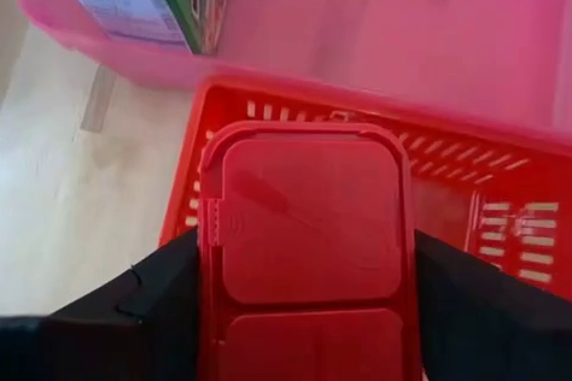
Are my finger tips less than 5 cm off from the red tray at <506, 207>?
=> No.
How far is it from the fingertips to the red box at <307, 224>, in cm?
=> 3.1
